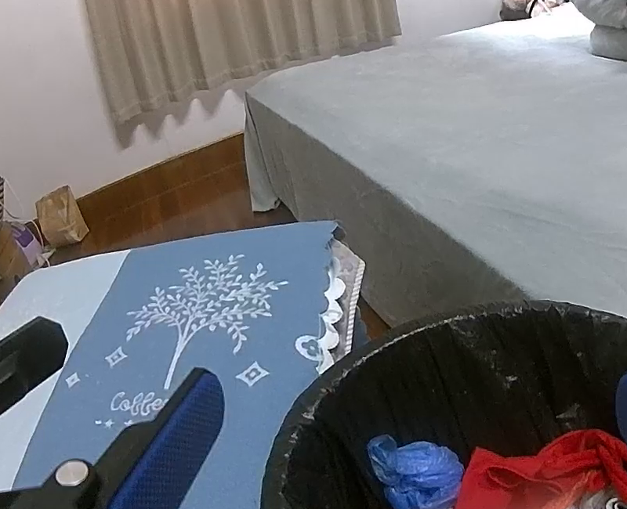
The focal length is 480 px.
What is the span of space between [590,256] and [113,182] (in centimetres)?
228.3

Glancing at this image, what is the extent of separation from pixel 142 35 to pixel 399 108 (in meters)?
1.459

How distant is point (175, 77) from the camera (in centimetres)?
210.9

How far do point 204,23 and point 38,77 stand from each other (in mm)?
859

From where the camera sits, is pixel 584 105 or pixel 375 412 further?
pixel 584 105

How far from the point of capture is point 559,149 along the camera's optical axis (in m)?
0.758

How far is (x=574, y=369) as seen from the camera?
14.56 inches

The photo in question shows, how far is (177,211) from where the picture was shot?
224.2 cm

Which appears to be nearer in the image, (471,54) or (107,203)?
(471,54)

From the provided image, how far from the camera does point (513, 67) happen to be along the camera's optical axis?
1.311 meters

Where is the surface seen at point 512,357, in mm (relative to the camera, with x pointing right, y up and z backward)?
(173, -93, -393)

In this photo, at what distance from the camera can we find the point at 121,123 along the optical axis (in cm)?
213.9

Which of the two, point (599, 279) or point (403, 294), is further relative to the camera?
point (403, 294)

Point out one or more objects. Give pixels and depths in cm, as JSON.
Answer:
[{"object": "blue plastic bag", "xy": [412, 469], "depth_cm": 37.1}, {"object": "black liner", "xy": [498, 348], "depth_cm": 39.4}, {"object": "red bag", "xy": [522, 473], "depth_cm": 33.9}, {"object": "blue tree-print cloth", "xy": [232, 308], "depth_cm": 54.2}]

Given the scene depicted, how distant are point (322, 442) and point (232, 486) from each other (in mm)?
82

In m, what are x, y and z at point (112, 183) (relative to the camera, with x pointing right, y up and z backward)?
(-1.048, 0.347, -2.303)

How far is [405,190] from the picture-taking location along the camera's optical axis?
0.828m

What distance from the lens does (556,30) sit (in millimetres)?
1742
